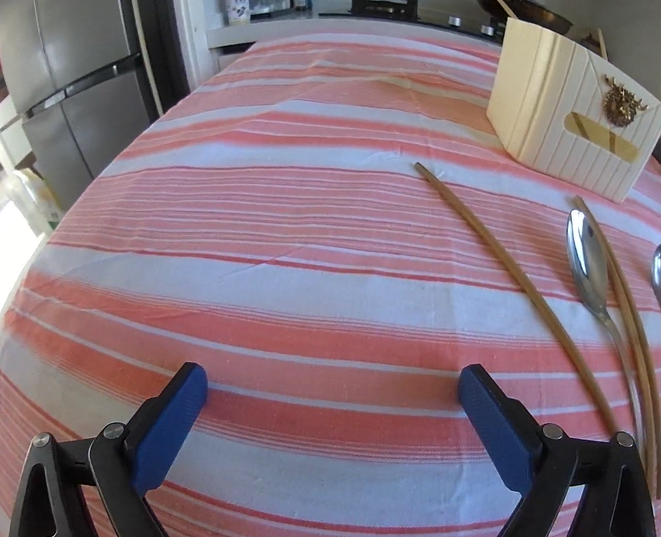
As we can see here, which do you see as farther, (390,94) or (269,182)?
(390,94)

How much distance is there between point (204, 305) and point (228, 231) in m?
0.05

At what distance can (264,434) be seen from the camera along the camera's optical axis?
0.307 ft

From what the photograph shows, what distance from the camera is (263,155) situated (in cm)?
19.9

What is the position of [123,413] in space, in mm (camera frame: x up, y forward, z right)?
(-59, 93, -87)

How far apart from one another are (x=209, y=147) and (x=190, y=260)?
0.12m

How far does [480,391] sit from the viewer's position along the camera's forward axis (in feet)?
0.28

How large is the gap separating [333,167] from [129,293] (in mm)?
143

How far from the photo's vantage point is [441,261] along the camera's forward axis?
0.14m

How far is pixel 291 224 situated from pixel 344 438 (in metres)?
0.11

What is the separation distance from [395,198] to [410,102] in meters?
0.16

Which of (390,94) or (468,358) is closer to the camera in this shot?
(468,358)

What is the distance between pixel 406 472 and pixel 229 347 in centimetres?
8.3

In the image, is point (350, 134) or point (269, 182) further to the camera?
point (350, 134)

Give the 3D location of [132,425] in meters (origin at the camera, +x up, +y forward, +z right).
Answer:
(-0.044, 0.063, -0.057)

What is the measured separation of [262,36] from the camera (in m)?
0.50

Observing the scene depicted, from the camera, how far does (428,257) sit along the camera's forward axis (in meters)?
0.14

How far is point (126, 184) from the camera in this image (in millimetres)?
191

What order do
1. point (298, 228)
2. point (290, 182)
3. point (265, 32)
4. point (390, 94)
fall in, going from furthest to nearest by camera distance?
point (265, 32) > point (390, 94) > point (290, 182) > point (298, 228)

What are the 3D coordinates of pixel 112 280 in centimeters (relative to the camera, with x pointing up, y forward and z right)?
(-0.5, 13.4, -12.1)

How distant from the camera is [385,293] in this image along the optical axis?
131 mm

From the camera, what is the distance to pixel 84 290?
0.426ft

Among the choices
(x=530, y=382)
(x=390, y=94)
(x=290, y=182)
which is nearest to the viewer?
(x=530, y=382)
